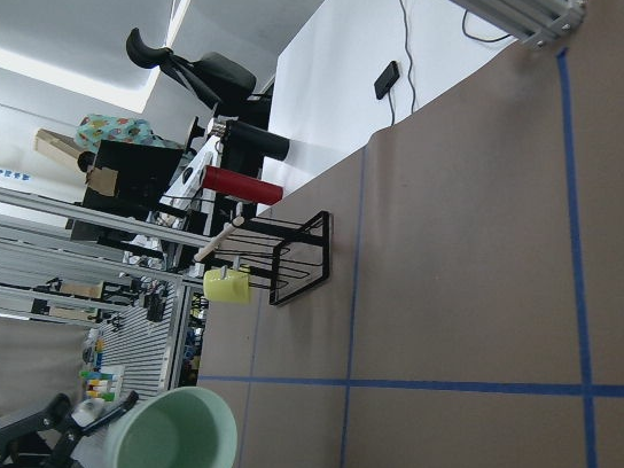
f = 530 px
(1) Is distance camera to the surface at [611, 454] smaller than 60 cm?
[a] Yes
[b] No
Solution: [a] Yes
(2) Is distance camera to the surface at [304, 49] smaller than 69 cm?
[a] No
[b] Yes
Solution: [a] No
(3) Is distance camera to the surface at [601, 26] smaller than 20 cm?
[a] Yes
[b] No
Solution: [b] No
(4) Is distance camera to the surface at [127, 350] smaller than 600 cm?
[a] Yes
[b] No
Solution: [a] Yes
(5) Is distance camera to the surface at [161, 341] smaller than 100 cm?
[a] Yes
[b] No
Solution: [b] No
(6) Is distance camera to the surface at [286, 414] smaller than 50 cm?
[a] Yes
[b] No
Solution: [b] No
